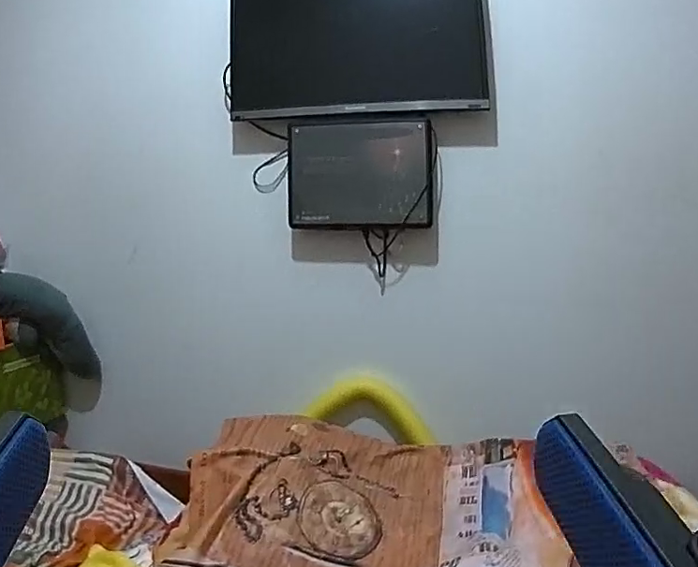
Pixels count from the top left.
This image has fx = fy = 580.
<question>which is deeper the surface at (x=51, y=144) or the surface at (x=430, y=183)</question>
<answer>The surface at (x=51, y=144)</answer>
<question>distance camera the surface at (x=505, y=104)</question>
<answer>About 1.50 metres</answer>
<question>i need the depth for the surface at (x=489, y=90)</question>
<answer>About 1.44 metres</answer>
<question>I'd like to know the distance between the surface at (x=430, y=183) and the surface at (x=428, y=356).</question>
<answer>About 0.48 metres</answer>
